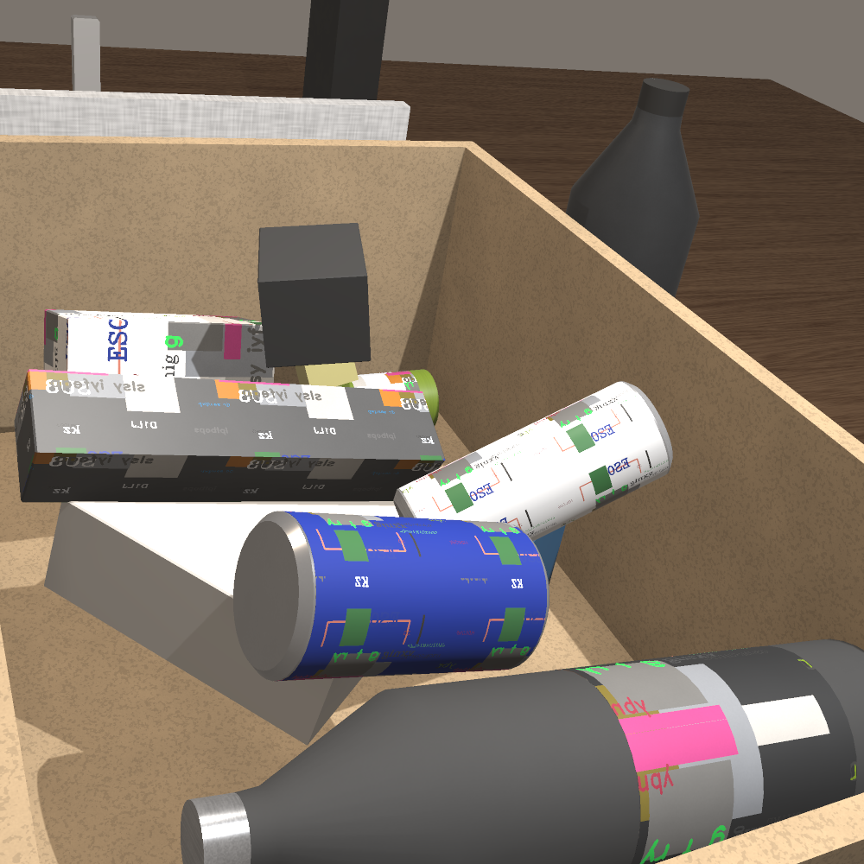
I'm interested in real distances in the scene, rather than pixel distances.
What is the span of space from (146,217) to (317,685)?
0.40 metres

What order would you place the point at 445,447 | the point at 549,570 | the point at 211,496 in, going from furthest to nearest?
the point at 445,447 > the point at 549,570 > the point at 211,496

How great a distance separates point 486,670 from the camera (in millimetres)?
463

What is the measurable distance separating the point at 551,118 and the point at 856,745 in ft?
15.55

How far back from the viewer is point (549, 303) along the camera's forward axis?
28.38 inches

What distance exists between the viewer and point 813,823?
309 mm

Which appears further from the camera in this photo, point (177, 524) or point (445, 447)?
point (445, 447)

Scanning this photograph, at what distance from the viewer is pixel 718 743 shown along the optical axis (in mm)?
418

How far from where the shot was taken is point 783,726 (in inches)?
17.14

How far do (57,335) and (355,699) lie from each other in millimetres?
273

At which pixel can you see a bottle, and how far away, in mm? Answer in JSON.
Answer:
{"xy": [559, 765], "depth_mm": 383}

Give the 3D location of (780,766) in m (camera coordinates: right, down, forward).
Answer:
(0.140, 0.135, 0.428)

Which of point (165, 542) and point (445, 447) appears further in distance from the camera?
point (445, 447)

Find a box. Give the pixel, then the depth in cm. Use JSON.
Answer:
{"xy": [216, 440], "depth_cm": 50.0}

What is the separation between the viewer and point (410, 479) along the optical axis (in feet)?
1.85

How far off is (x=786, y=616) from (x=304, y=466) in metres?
0.26

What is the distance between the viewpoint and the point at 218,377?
0.64m

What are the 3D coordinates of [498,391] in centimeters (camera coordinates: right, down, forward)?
(5.0, -3.0, 79.9)

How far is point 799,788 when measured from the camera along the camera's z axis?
43.2 centimetres
